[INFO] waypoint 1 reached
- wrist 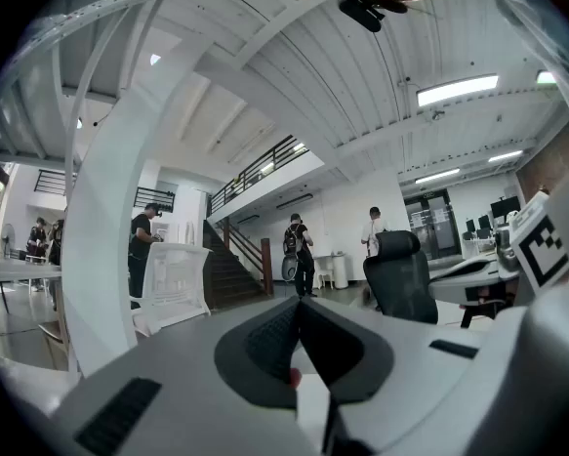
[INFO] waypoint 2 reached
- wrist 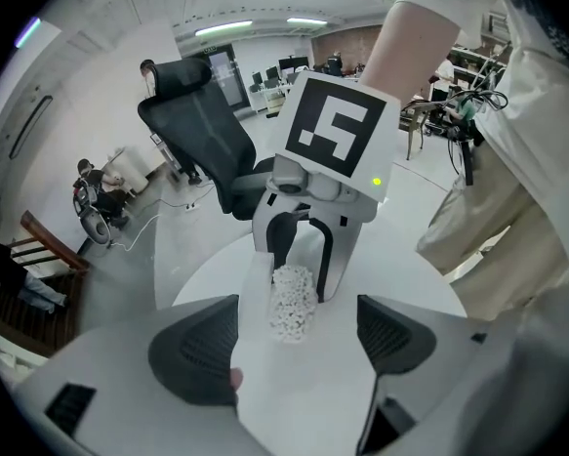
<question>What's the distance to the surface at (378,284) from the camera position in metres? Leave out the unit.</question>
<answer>0.18</answer>
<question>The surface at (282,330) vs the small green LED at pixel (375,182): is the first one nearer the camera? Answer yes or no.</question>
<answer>No</answer>
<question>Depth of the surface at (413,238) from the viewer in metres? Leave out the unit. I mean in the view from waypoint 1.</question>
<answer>0.74</answer>
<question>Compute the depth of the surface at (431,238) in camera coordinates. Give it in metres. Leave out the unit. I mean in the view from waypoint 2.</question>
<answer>0.37</answer>
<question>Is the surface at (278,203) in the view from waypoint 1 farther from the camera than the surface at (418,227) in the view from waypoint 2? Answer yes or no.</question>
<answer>Yes</answer>
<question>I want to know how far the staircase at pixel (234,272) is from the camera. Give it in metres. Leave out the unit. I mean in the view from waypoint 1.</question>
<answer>3.35</answer>
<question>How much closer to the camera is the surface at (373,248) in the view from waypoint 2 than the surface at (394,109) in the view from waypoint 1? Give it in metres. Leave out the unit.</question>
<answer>1.28</answer>
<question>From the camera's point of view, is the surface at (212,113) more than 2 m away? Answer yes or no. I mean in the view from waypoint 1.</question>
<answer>Yes</answer>
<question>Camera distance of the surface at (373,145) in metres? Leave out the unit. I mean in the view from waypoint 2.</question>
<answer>0.09</answer>
